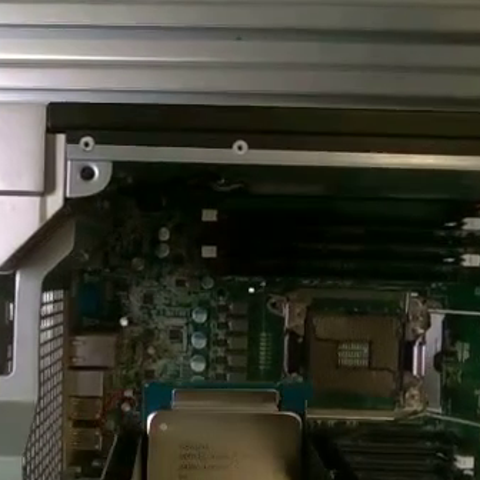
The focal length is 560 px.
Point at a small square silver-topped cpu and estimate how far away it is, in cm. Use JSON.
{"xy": [225, 470], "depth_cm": 14.4}
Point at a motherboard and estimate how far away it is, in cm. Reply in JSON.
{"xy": [425, 317], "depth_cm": 32.6}
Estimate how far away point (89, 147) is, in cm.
18.5
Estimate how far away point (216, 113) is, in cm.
18.2
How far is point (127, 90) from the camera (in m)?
0.35
